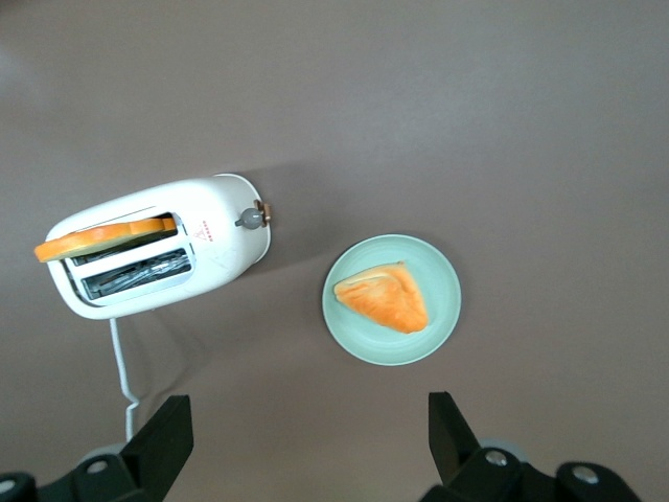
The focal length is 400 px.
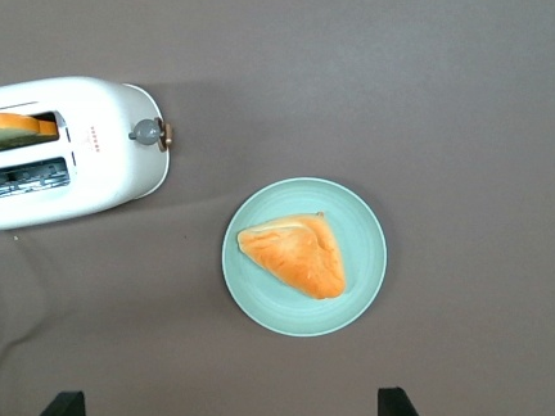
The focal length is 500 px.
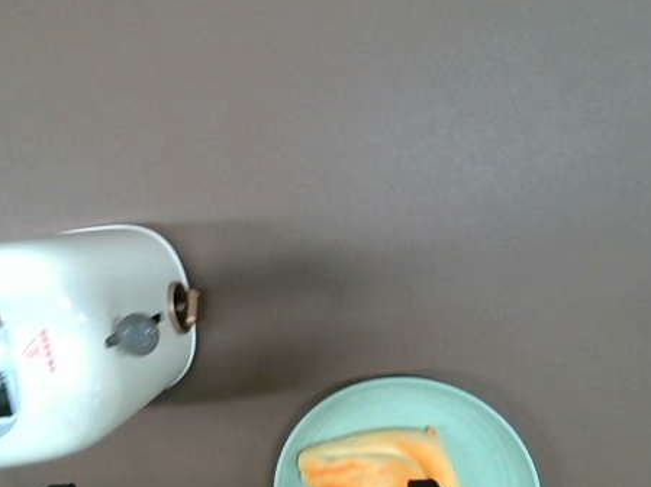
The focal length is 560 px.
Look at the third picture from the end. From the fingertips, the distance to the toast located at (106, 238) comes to 30.5 centimetres.
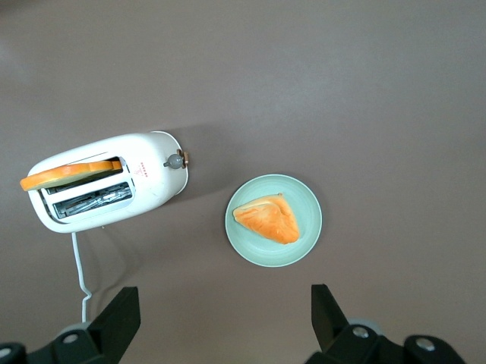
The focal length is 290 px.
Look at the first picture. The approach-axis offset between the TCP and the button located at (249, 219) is 30.2 centimetres.
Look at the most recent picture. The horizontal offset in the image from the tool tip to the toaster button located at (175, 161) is 10.5 centimetres to the left.
